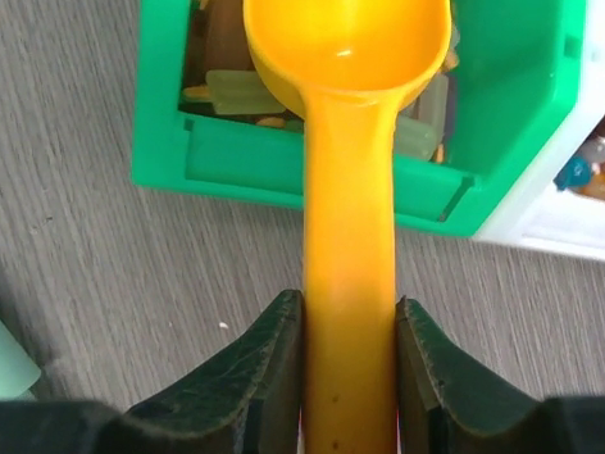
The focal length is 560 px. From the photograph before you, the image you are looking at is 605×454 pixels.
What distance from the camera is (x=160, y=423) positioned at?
0.071 metres

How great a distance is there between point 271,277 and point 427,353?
0.119 metres

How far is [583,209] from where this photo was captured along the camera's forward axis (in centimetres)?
19.6

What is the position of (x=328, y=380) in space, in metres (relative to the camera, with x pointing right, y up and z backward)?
(0.006, -0.032, -0.116)

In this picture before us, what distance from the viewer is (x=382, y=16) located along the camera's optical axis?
0.471 ft

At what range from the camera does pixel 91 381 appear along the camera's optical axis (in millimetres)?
195

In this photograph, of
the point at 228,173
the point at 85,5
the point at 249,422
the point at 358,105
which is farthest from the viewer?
the point at 85,5

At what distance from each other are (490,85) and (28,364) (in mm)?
171

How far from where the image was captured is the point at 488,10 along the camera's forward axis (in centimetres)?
19.3

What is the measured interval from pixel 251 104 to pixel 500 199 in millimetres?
90

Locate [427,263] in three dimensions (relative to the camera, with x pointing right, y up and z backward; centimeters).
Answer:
(5.3, -1.5, -22.9)

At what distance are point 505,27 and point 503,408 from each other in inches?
5.86

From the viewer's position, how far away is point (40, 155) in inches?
7.63

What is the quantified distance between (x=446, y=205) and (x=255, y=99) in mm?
74

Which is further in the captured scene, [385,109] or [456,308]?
[456,308]

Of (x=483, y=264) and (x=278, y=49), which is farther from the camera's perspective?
(x=483, y=264)

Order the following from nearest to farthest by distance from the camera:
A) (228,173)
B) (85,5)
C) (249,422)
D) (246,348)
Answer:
1. (249,422)
2. (246,348)
3. (228,173)
4. (85,5)

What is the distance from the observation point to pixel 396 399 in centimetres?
11.7

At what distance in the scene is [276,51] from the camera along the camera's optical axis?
13.6cm

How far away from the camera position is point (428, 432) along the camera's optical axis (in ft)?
0.228

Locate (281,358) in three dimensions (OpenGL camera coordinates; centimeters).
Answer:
(-0.4, -2.3, -9.9)

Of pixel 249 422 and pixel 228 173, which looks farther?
pixel 228 173

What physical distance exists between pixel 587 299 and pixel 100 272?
0.211 metres
